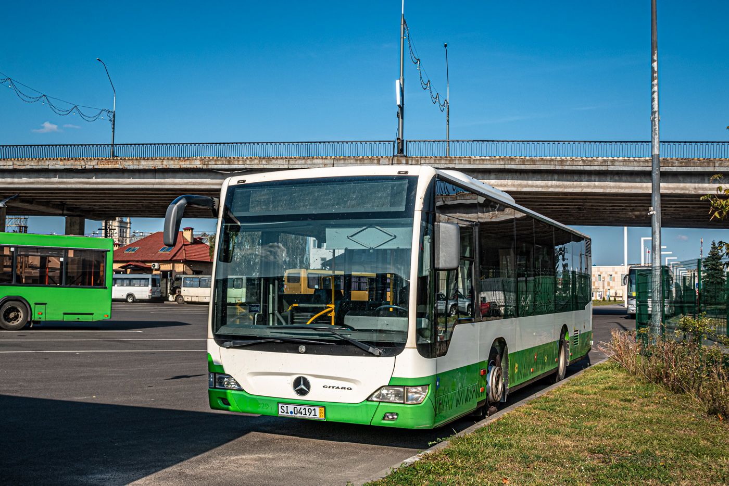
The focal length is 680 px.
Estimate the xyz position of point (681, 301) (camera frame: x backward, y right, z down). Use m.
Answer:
(-15.13, 7.09, 1.31)

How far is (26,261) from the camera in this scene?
22.4 metres

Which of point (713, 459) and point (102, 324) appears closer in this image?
point (713, 459)

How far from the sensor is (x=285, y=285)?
707 centimetres

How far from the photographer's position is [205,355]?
1584 cm

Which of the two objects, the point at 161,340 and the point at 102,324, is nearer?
the point at 161,340

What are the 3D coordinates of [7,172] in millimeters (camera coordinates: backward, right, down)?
(-39062, -20621, -4055)

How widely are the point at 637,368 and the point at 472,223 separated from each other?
5563mm

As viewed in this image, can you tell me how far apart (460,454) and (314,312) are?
1978 mm

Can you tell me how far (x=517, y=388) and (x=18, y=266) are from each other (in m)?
18.4

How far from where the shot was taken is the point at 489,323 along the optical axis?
843 cm

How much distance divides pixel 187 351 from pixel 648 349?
1068 cm

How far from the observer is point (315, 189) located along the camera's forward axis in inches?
284

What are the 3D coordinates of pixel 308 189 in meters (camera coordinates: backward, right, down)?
(-7.25, -0.60, -0.57)

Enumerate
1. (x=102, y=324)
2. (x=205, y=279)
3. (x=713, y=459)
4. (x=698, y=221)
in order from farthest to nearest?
(x=205, y=279)
(x=698, y=221)
(x=102, y=324)
(x=713, y=459)

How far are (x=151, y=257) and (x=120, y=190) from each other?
3411 cm

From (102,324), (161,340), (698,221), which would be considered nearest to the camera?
(161,340)

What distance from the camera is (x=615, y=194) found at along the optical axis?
113 feet

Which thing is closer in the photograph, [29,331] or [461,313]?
[461,313]

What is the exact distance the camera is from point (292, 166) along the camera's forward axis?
122ft

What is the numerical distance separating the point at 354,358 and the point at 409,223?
55.6 inches

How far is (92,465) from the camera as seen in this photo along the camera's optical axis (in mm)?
6180

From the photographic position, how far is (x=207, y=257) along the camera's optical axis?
7175 centimetres
